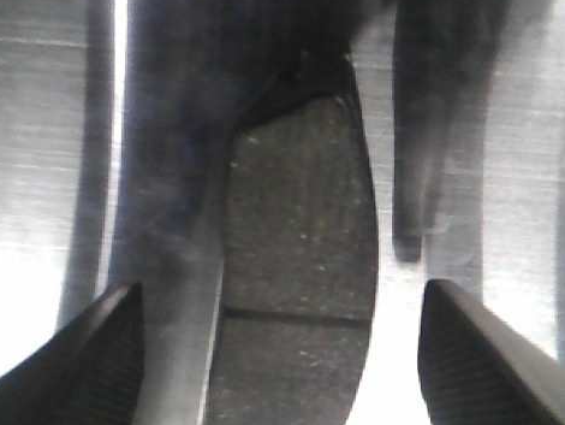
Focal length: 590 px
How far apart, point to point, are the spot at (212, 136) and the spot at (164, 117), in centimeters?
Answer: 1.2 centimeters
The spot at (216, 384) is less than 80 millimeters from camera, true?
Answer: no
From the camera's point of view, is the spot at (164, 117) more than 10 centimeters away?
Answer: yes
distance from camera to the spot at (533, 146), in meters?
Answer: 0.138 meters
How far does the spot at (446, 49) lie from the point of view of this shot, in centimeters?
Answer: 13.1 centimeters
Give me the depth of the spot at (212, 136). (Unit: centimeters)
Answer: 14.1 centimeters
